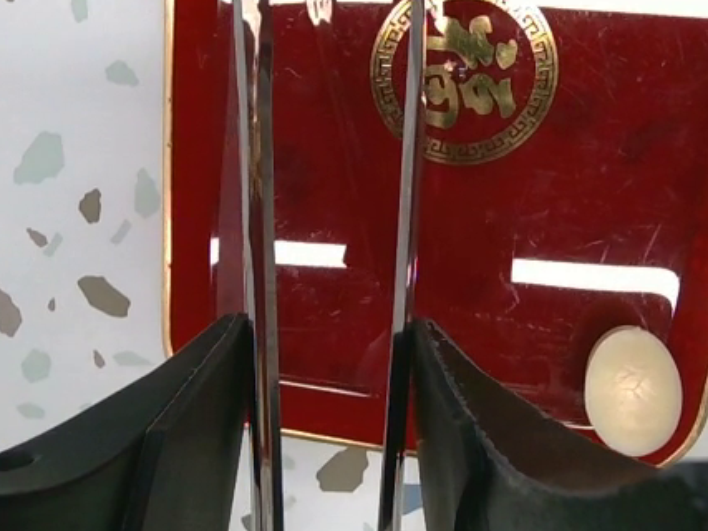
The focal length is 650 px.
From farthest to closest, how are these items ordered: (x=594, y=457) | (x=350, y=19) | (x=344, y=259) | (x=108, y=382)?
(x=108, y=382)
(x=344, y=259)
(x=350, y=19)
(x=594, y=457)

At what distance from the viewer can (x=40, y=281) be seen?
0.238 meters

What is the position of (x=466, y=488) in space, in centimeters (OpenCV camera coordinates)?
(1.3, 2.5, 7.4)

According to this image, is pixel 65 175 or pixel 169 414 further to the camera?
pixel 65 175

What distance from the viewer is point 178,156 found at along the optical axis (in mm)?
196

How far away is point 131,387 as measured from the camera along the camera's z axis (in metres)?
0.102

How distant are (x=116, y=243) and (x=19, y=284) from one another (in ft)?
0.147

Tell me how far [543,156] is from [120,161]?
13.9cm

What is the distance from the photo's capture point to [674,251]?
194mm

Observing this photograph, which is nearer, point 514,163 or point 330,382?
point 514,163

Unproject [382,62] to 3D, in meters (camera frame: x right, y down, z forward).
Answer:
(0.009, -0.062, 0.192)

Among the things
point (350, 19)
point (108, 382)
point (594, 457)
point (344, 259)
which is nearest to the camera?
point (594, 457)

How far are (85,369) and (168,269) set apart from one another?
71mm

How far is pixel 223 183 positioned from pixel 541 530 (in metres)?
0.181

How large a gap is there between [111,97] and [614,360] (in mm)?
179

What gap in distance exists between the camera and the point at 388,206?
0.205 meters

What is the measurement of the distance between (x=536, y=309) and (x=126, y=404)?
145 mm

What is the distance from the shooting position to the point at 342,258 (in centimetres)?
21.3

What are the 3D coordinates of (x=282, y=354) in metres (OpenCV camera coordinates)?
(-0.025, 0.030, 0.228)

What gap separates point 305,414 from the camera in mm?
220

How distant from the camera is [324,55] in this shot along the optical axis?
19.4cm

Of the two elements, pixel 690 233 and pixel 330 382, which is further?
pixel 330 382

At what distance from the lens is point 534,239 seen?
0.200 metres
